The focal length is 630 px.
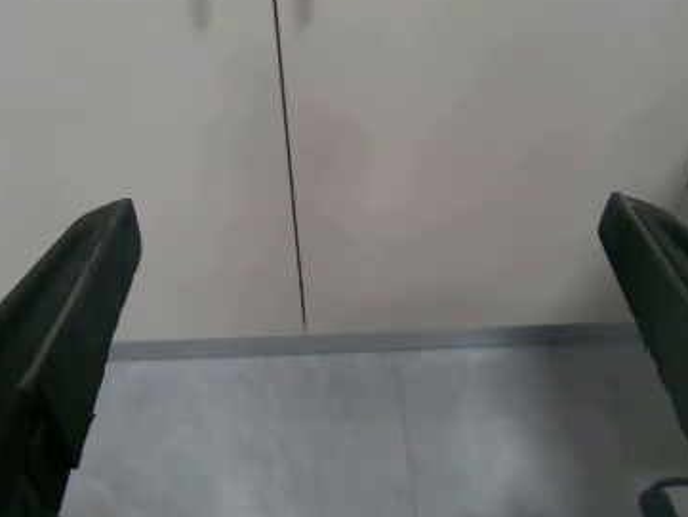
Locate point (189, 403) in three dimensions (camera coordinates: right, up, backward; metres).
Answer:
(-0.219, -0.207, -0.883)

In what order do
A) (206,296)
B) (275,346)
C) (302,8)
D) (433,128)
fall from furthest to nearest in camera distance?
1. (275,346)
2. (206,296)
3. (433,128)
4. (302,8)

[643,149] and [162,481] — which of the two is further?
[162,481]

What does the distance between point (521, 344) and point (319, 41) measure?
592mm

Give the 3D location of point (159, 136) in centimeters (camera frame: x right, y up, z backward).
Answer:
(-17.4, 11.6, -58.1)

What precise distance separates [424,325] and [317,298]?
149 millimetres

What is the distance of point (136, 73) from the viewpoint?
20.96 inches

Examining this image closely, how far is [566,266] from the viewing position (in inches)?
29.06

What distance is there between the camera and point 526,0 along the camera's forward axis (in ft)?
1.644

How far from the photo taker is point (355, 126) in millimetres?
584

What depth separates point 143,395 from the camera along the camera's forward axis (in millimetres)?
891

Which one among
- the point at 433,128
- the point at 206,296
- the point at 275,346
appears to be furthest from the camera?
the point at 275,346

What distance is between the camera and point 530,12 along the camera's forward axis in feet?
1.671

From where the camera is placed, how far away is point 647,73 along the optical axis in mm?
556

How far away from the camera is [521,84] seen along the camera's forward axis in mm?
558

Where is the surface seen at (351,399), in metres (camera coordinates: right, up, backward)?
(0.013, -0.200, -0.881)

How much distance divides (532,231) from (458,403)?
29.3cm

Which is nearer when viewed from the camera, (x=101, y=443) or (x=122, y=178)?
(x=122, y=178)

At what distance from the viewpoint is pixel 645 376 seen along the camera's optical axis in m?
0.879

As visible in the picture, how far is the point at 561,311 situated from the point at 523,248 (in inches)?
5.51

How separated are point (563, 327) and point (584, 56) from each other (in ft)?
1.556

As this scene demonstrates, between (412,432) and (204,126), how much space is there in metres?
0.497

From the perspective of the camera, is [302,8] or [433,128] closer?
[302,8]
